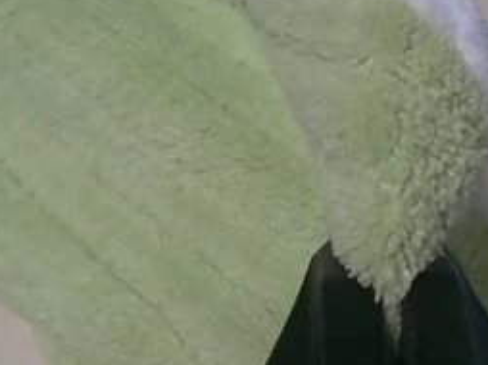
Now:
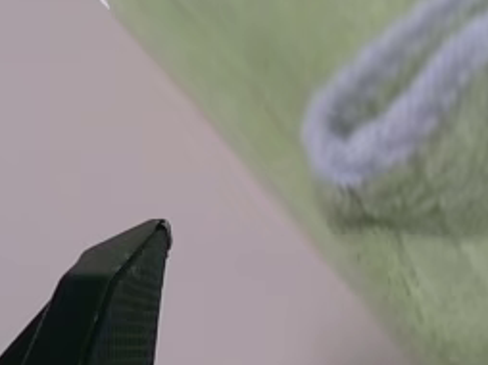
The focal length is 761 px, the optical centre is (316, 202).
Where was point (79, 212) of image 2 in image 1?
out of view
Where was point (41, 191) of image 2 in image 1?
out of view
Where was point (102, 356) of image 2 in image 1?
on the gripper
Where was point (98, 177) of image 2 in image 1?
out of view
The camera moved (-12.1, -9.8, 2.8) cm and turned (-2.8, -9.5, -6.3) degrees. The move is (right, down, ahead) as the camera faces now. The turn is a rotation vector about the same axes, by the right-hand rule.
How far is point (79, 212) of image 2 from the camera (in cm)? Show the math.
Match in image 1: out of view, so can't triangulate
Depth ≈ 23.9 cm
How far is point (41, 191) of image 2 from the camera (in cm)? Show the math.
Match in image 1: out of view, so can't triangulate
Depth ≈ 24.2 cm
